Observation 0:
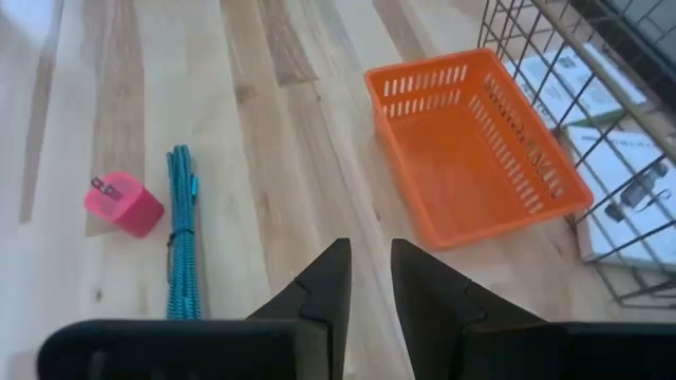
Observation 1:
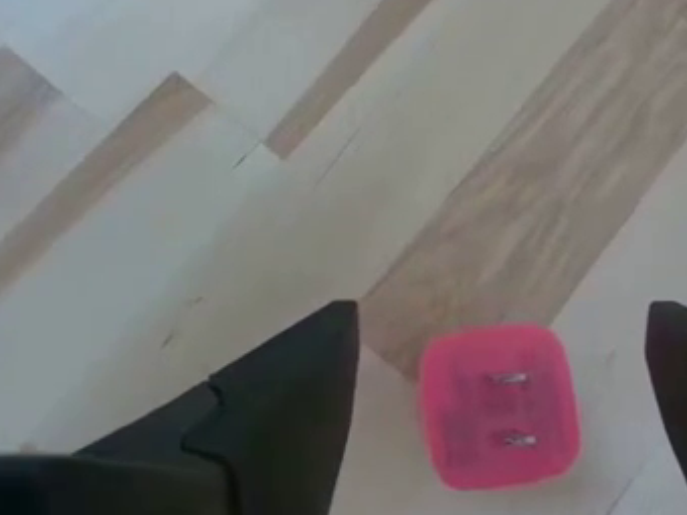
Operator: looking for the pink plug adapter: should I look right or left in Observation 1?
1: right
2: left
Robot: 1
